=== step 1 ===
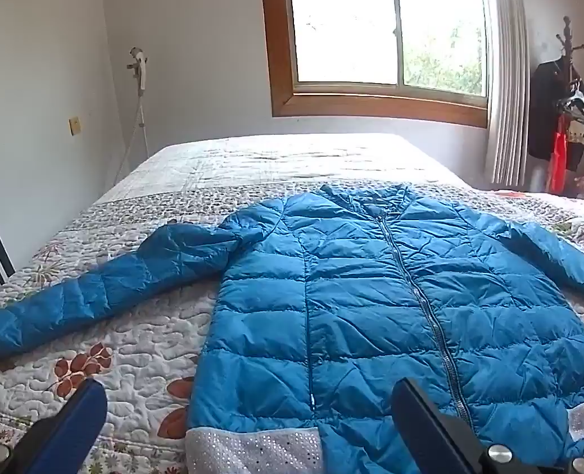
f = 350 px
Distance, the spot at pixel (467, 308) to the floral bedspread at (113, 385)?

0.374 m

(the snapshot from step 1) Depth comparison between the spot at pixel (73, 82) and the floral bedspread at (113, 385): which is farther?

the spot at pixel (73, 82)

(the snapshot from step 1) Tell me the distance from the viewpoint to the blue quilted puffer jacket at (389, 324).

0.314 m

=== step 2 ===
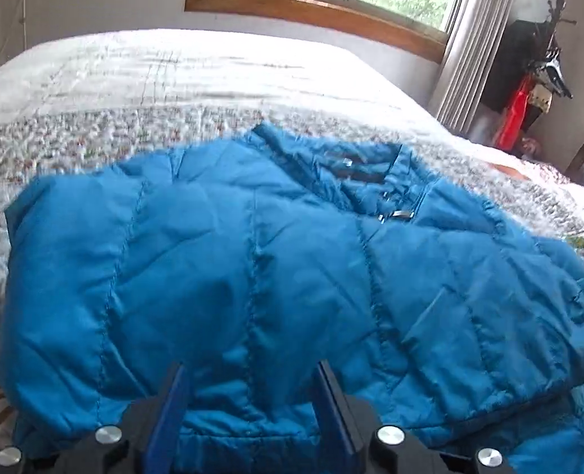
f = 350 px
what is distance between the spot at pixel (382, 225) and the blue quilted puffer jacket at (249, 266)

0.100 m

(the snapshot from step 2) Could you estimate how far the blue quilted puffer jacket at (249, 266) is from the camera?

0.162 m

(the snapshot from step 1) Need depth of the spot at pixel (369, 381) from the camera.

0.259 m

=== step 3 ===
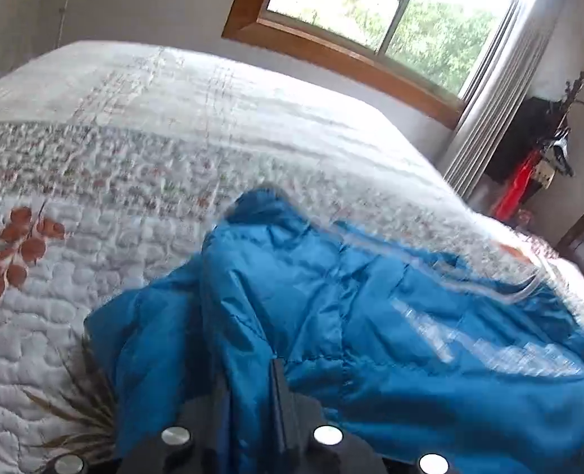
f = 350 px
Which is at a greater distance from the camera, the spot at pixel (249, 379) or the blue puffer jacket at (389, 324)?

the blue puffer jacket at (389, 324)

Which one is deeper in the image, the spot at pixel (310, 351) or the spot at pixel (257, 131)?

the spot at pixel (257, 131)

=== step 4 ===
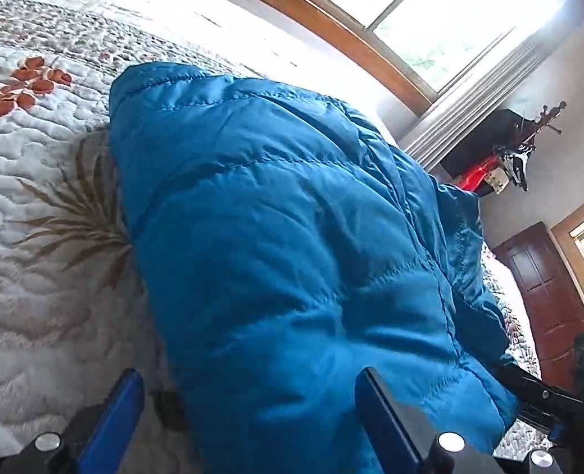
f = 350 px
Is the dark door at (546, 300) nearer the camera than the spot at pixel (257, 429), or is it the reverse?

the spot at pixel (257, 429)

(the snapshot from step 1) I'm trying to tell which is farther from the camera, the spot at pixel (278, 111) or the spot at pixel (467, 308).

the spot at pixel (278, 111)

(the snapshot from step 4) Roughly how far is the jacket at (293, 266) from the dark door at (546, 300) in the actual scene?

2.645 m

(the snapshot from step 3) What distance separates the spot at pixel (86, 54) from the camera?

0.653 m

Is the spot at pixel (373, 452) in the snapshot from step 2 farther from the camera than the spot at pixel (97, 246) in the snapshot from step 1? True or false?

false

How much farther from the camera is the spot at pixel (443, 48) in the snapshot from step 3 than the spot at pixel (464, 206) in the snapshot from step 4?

1.491 m

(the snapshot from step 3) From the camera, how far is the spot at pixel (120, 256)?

0.226 m

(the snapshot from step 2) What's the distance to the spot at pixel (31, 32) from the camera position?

1.067 m

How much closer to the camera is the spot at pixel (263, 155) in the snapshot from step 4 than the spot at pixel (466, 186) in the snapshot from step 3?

1.883 m

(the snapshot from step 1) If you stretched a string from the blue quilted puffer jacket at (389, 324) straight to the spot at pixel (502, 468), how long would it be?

0.264 m

